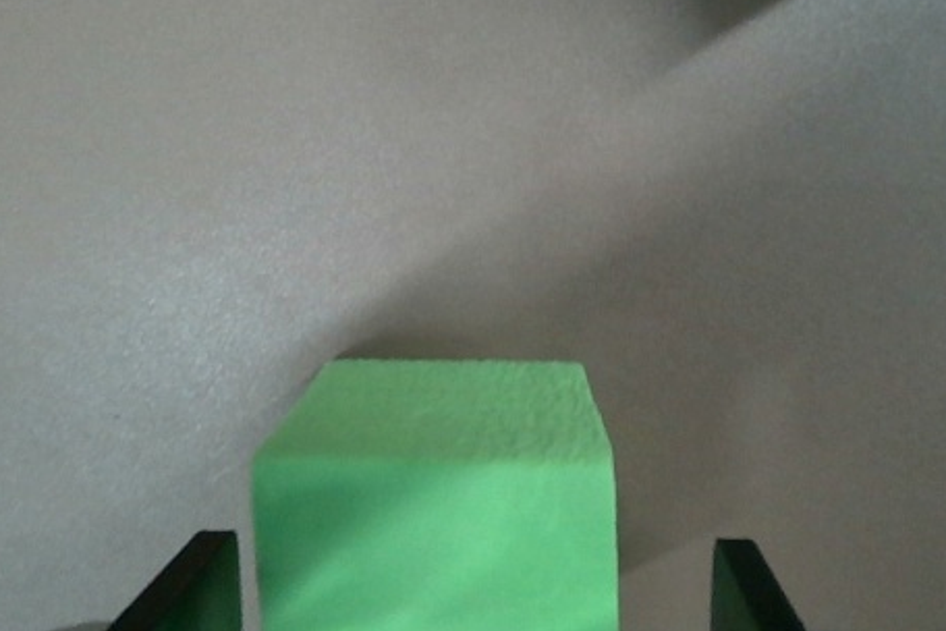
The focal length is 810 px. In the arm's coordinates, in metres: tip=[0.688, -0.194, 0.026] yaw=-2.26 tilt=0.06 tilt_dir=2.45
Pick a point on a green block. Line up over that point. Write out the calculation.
Green block: pixel (434, 565)
Spot straight below the gripper: (476, 578)
Offset right in the picture: about -0.005 m
Offset up in the picture: about 0.020 m
Picture right, in the arm's axes = (cos(yaw), sin(yaw)) = (cos(-2.26), sin(-2.26)) = (-0.636, -0.772)
Picture up, in the arm's axes = (-sin(yaw), cos(yaw)) = (0.772, -0.636)
Move = offset right * picture right + offset up * picture up = -0.005 * (-0.636, -0.772) + 0.020 * (0.772, -0.636) = (0.019, -0.009) m
Target = tip + move = (0.688, -0.194) + (0.019, -0.009) = (0.707, -0.203) m
Length of the move = sqrt(0.019^2 + (-0.009)^2) = 0.021 m
Lined up to begin with (within 0.02 m)? 0.021 >= 0.02, so no
